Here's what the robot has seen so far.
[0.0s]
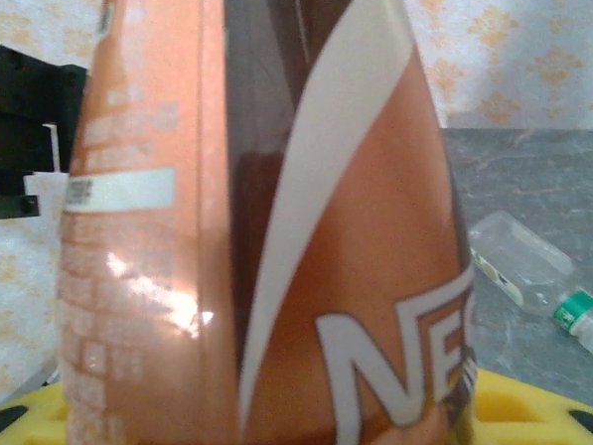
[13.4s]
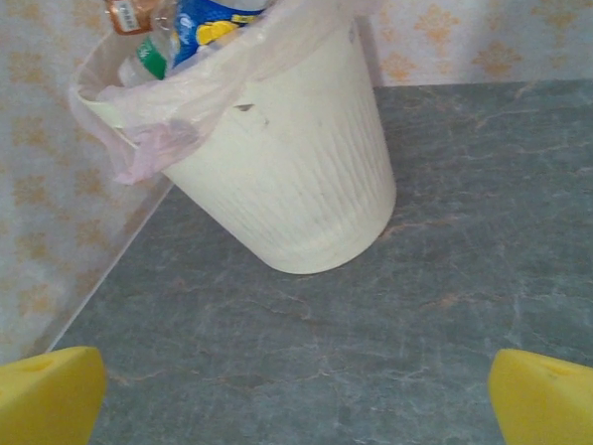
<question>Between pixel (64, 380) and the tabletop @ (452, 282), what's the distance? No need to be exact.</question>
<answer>391 mm</answer>
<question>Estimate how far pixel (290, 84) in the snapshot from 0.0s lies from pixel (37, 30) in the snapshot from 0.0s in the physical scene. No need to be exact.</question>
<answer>roughly 746 mm</answer>
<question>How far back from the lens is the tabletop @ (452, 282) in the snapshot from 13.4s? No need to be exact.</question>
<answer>406 mm.</answer>
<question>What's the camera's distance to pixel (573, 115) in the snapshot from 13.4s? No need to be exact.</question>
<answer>Maybe 462 mm.</answer>
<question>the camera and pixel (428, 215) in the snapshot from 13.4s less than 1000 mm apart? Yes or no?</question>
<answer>Yes.</answer>
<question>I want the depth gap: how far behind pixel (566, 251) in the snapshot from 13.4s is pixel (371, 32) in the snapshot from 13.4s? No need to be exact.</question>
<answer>I'd say 202 mm.</answer>
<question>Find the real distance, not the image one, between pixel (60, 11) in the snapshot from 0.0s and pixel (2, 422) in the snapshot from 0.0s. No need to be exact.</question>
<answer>Roughly 761 mm.</answer>
